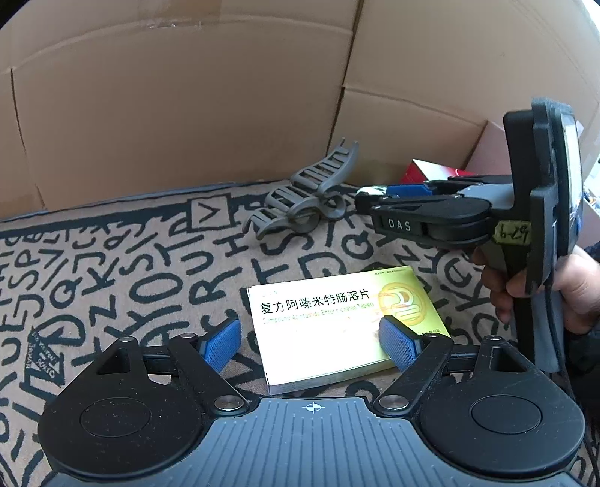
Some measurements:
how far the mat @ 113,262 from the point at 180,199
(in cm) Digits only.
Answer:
9.6
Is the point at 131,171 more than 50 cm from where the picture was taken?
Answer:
No
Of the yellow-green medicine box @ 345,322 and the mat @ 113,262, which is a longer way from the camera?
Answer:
mat
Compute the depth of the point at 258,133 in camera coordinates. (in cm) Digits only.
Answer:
25.4
